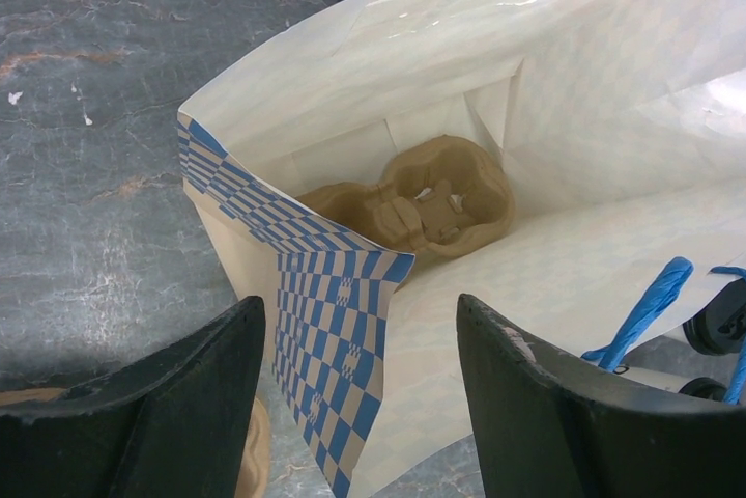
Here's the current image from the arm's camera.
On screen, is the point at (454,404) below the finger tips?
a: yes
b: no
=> a
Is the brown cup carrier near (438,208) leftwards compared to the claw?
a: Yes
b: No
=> b
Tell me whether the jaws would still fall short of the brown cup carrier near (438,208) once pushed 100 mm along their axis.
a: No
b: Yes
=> b
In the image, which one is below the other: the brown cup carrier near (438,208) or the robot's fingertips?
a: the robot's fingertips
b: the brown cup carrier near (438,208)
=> a
